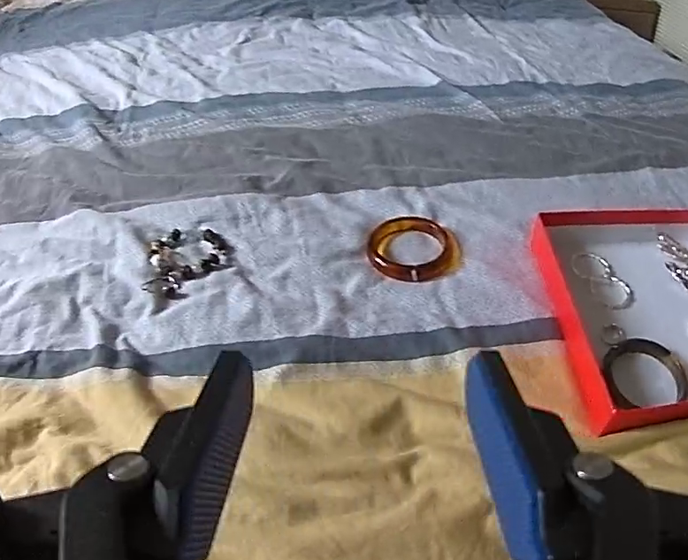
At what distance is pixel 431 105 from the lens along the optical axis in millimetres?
677

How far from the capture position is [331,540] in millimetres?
289

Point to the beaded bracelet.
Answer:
(186, 258)

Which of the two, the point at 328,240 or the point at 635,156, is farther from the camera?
the point at 635,156

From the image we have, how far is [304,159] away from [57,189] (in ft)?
0.934

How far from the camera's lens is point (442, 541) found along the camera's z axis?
0.953 feet

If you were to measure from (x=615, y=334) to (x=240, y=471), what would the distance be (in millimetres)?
304

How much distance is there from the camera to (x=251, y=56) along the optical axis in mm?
816

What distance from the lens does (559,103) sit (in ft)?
2.260

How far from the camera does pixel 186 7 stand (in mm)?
1024

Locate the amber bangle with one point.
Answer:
(416,249)

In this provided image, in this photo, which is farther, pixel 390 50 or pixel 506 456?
pixel 390 50

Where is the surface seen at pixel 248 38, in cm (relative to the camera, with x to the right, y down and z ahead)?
(-17.0, -41.9, 87.6)

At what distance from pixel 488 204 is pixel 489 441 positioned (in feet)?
1.478

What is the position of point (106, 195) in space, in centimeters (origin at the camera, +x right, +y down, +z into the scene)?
(-25.4, -8.5, 53.5)

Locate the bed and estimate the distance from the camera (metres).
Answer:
(279, 119), 0.653 metres

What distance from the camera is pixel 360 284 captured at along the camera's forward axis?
450mm

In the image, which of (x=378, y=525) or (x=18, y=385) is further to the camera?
(x=18, y=385)

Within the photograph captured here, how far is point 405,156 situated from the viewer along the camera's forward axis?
1.925 feet

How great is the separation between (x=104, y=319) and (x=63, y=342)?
0.133ft
